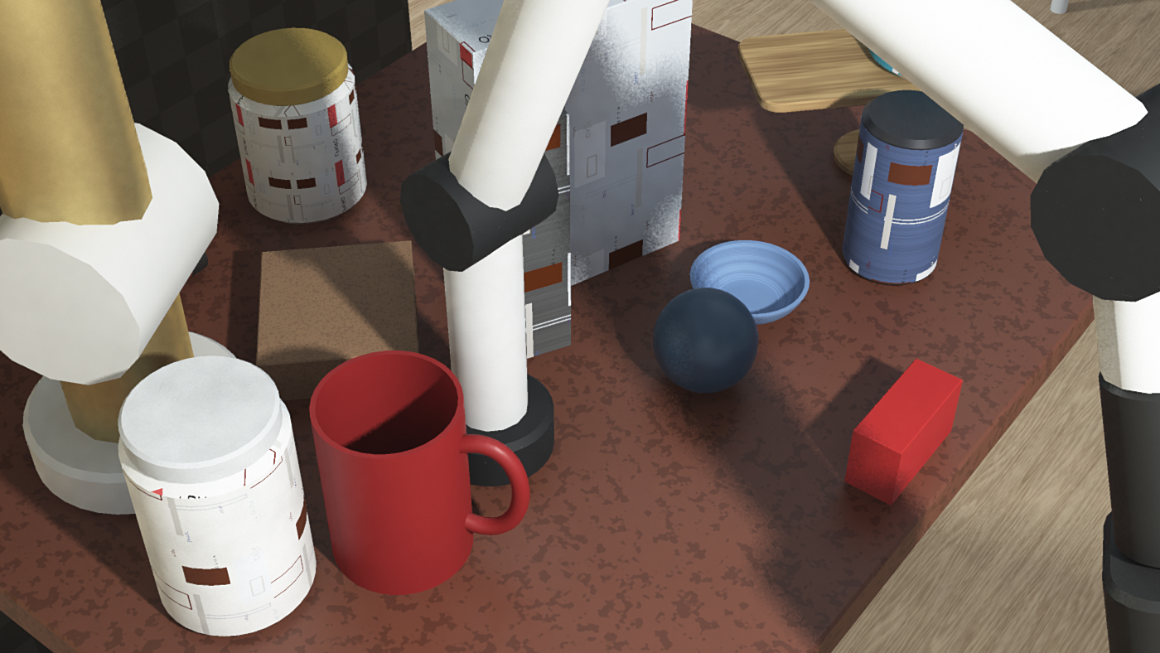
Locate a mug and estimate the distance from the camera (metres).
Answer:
[407,494], 0.806 metres

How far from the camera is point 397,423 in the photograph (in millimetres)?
881

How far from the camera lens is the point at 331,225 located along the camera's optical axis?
3.640 feet

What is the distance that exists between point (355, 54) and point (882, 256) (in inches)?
27.06

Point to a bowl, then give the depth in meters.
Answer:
(754,277), 1.058 meters

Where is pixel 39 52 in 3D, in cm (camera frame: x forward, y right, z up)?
(72.9, -25.7, 13.0)

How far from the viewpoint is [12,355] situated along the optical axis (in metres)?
0.840

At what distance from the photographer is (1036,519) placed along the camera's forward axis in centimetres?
182.0

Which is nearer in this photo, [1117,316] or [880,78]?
[1117,316]

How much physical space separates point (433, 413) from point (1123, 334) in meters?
0.422

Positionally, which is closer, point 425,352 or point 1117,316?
point 1117,316

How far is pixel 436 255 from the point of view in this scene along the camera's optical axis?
818 millimetres

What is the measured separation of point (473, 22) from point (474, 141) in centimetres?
18.7

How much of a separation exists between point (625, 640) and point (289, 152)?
17.00 inches

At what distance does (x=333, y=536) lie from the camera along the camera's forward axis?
857 millimetres

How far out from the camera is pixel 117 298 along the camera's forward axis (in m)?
0.793

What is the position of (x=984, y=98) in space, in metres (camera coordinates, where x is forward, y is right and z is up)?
(0.544, 0.144, 0.081)

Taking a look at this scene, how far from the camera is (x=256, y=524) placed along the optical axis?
30.90 inches

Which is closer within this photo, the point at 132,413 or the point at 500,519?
the point at 132,413
